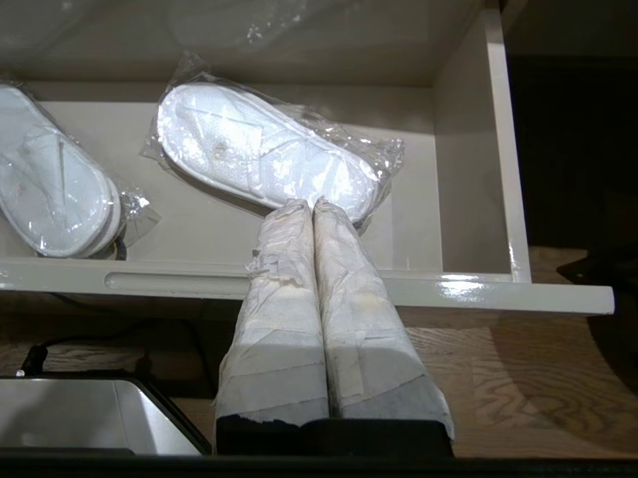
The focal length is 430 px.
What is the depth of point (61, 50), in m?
0.503
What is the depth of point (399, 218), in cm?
51.0
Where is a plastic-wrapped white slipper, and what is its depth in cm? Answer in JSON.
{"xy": [242, 148], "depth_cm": 48.5}
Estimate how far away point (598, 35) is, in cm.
55.5
